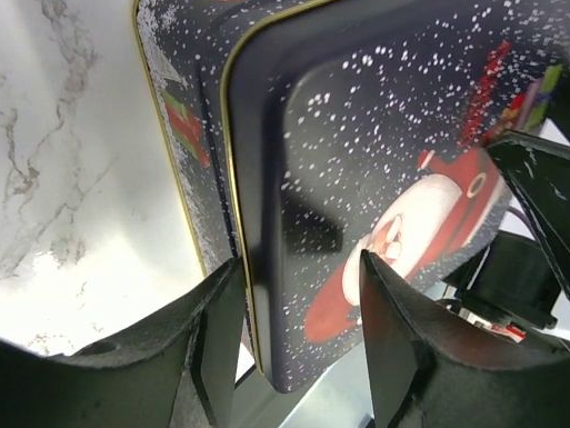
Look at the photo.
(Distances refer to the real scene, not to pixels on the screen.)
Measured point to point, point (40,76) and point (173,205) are 7.2 cm apart.
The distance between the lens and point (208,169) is 12.9 cm.
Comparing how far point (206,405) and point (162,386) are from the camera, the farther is point (206,405).
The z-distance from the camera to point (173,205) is 17.8 cm.
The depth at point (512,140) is 16.7 cm.
